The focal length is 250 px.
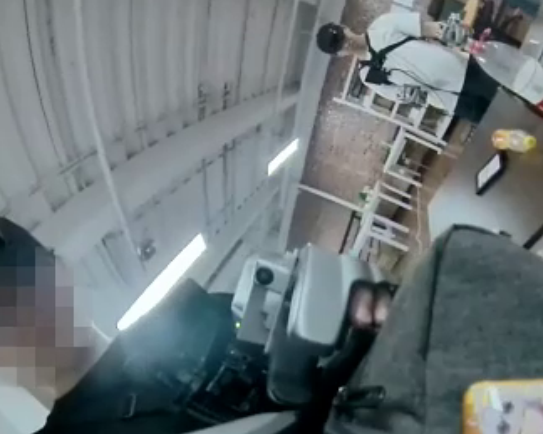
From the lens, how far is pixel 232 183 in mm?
3685

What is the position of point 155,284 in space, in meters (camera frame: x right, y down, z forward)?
(-0.840, 0.443, 1.703)

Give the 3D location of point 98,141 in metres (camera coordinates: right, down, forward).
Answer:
(-0.954, -0.454, 1.317)

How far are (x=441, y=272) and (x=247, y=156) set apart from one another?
12.459 ft

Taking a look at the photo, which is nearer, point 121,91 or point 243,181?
point 121,91

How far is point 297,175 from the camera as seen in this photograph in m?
4.475

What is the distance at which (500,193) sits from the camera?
652mm

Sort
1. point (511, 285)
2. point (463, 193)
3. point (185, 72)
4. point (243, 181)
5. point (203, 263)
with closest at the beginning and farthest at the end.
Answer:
1. point (511, 285)
2. point (463, 193)
3. point (185, 72)
4. point (203, 263)
5. point (243, 181)

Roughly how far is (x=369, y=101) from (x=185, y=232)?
313.0 cm

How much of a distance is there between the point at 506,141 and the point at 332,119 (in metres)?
3.630

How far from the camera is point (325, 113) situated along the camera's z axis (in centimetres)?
403.5

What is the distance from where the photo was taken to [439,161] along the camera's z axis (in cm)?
328.5

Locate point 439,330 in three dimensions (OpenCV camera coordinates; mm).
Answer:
(87, 55, 103)

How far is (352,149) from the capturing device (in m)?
4.116

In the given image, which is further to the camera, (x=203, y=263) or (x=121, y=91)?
(x=203, y=263)

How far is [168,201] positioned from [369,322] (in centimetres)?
269.8

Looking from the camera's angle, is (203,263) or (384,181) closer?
(203,263)

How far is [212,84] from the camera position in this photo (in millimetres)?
2607

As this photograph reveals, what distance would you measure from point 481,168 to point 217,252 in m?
3.095

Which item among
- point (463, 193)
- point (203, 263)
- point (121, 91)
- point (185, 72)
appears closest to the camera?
point (463, 193)

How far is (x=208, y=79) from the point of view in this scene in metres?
2.535

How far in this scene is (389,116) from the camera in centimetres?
355.7

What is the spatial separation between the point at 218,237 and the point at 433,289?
3585mm
